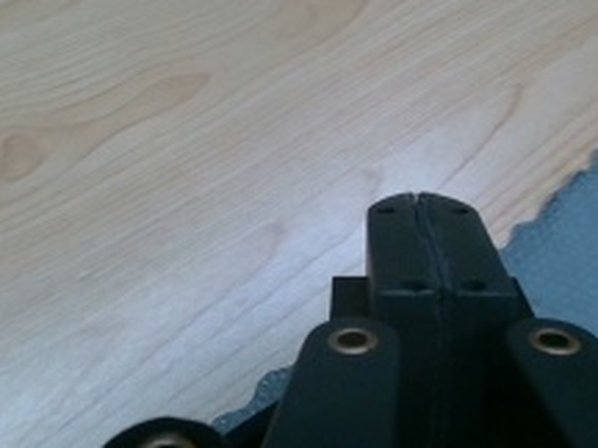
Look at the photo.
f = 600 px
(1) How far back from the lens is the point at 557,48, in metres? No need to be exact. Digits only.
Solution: 0.21
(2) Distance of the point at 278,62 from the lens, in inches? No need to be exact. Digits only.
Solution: 8
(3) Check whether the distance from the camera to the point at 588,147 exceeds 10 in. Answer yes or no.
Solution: no
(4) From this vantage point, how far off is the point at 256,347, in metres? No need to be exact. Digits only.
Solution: 0.15
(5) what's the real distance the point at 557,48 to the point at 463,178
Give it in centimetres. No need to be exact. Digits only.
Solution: 7
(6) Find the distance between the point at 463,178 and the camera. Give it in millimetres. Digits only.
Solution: 176
